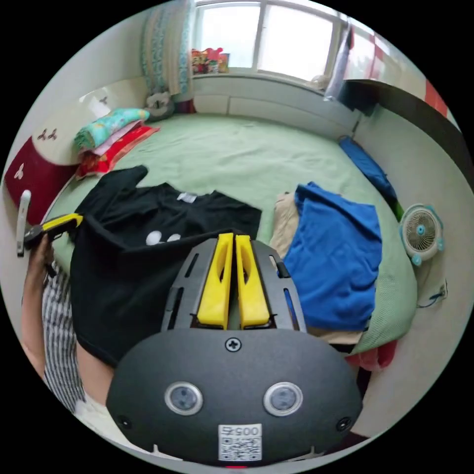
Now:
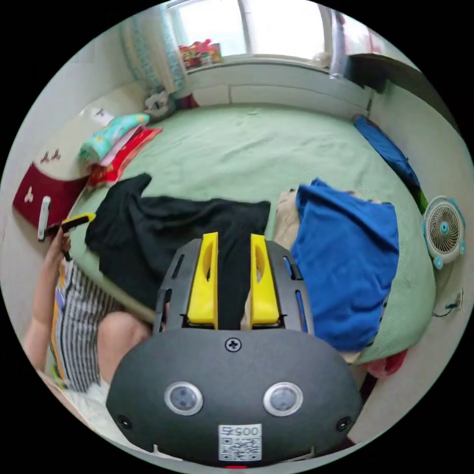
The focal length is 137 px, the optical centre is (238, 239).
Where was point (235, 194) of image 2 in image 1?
[234, 193]
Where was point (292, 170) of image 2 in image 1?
[285, 178]
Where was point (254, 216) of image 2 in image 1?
[251, 214]
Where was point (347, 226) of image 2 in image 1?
[339, 218]
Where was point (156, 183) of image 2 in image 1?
[153, 176]
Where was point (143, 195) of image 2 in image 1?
[139, 186]
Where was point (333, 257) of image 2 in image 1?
[330, 242]
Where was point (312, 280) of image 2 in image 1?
[315, 262]
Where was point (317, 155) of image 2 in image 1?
[306, 168]
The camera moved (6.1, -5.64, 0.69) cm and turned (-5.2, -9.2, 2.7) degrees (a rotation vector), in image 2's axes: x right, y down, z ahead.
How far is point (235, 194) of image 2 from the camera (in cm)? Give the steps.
Match in image 1: (234, 193)
Lens distortion: small
Corrected for the turn = (234, 193) rotated by (5.2, 9.2, -2.7) degrees = (254, 178)
Disparity in x = 254 − 235 = 19 px
Pixels from centre = 254 − 238 = 16 px
Depth = (focal length × move right − pixels from centre × move ahead) / disparity = (137 × 6.1 − 16 × 0.69) / 19 = (835.7 − 11.04) / 19 = 824.66 / 19 = 43.4 cm
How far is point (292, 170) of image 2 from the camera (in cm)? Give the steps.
Match in image 1: (285, 178)
Lens distortion: too large to triangulate
Depth ≈ 46.3 cm
